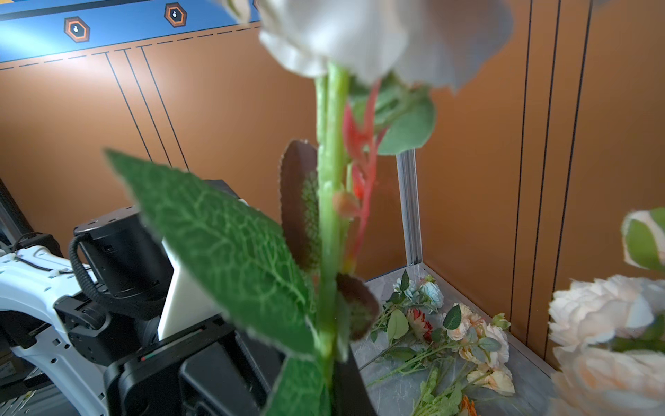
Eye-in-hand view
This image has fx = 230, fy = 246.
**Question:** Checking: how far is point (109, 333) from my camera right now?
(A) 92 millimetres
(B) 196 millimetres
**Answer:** (B) 196 millimetres

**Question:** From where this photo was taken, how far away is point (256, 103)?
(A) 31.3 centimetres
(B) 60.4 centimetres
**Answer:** (B) 60.4 centimetres

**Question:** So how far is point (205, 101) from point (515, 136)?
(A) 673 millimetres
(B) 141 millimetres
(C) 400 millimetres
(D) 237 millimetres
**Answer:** (A) 673 millimetres

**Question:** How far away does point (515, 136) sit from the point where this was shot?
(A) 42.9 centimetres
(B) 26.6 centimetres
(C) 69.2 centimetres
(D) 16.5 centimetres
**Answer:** (A) 42.9 centimetres

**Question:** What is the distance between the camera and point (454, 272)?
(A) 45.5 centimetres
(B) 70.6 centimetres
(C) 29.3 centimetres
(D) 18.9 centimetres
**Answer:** (B) 70.6 centimetres

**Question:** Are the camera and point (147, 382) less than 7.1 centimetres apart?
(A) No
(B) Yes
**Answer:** (A) No

